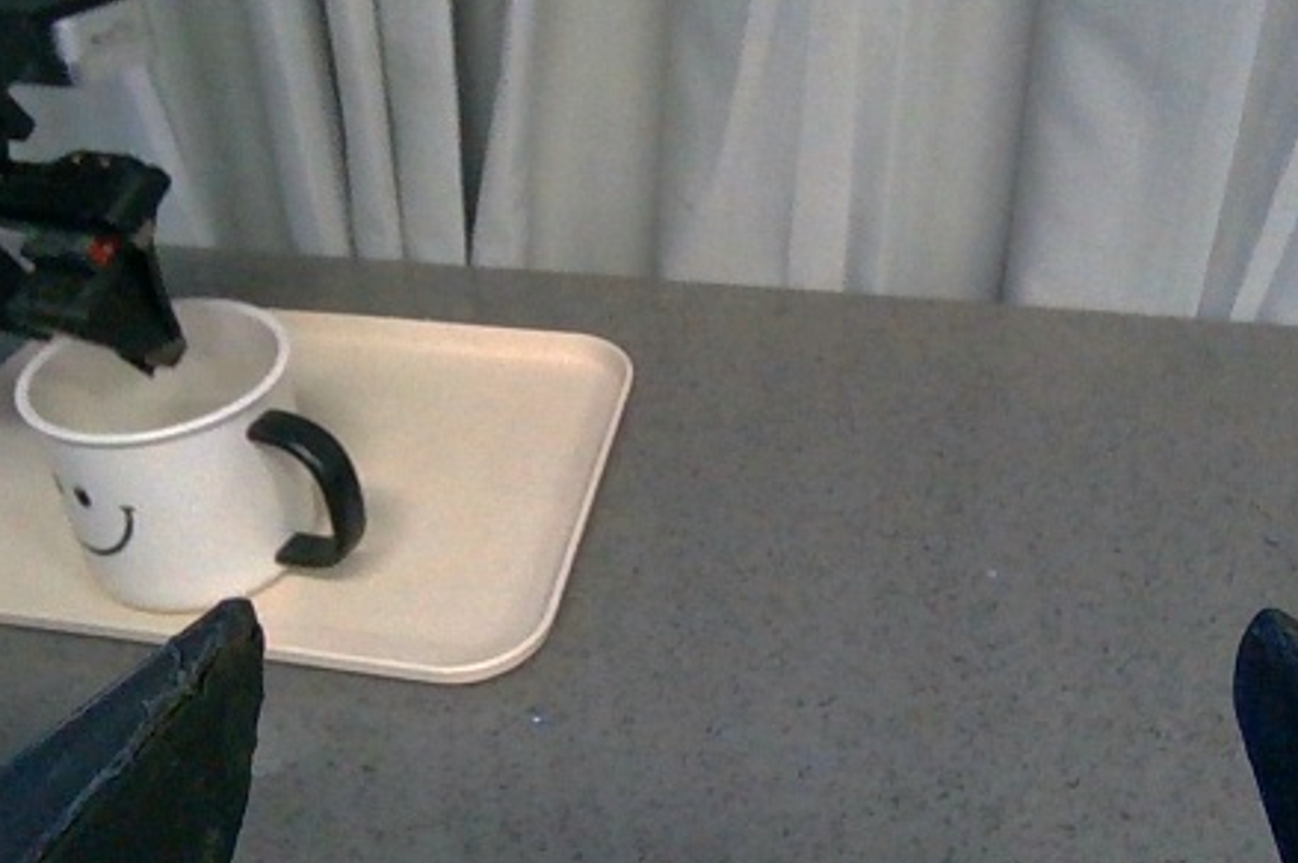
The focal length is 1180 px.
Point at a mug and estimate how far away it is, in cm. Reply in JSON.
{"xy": [196, 483], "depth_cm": 40.8}
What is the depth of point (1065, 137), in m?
0.58
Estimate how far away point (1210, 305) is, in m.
0.62
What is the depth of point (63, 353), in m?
0.44
